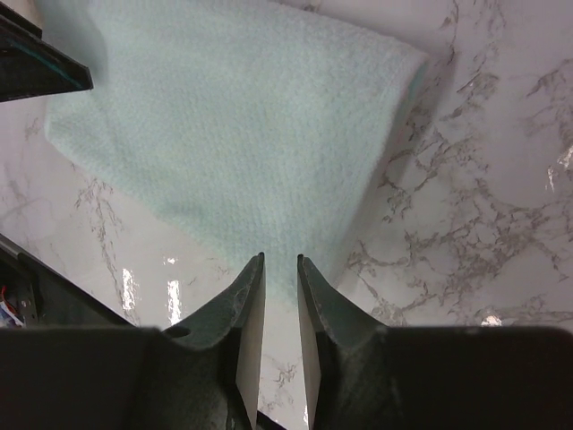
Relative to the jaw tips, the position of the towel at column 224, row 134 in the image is higher.
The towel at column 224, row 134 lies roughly 8.0 centimeters from the fingertips.
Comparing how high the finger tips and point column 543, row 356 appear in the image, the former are higher.
